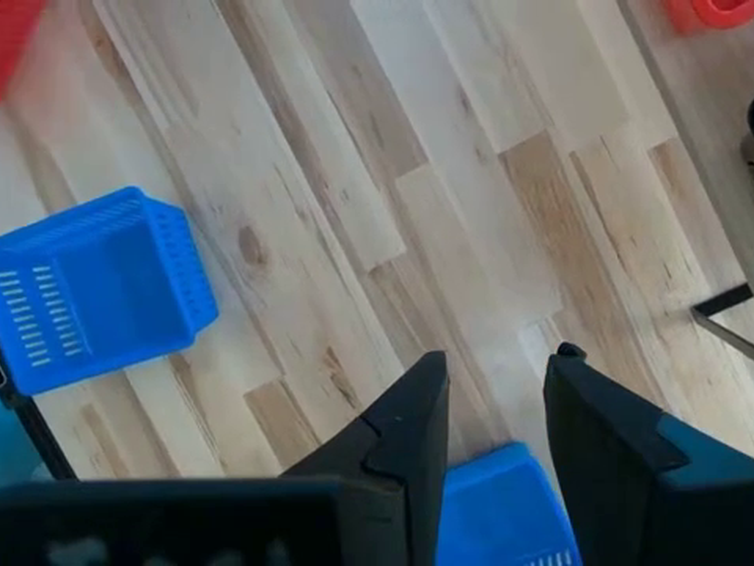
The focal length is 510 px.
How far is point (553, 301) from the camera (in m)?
0.365
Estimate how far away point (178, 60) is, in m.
0.379
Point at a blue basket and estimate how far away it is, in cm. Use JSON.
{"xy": [93, 288], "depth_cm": 41.3}
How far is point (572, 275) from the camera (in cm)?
36.1
